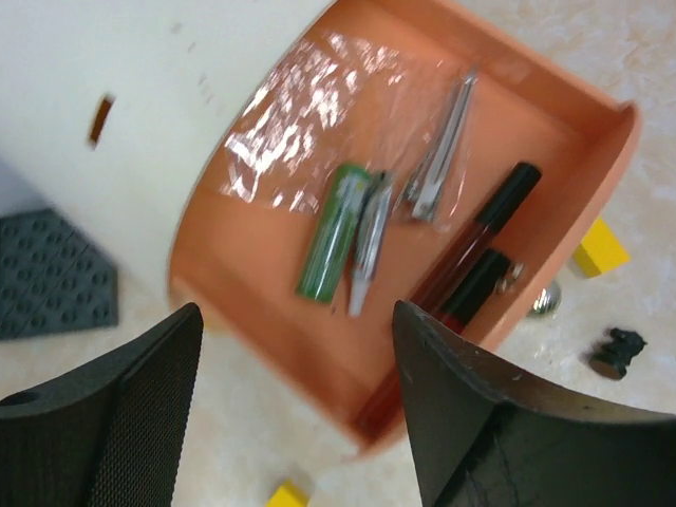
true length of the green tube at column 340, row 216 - 66 millimetres
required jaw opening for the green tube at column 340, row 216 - 18 millimetres
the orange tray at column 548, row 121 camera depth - 226 millimetres
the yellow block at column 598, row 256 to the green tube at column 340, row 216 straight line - 253 millimetres
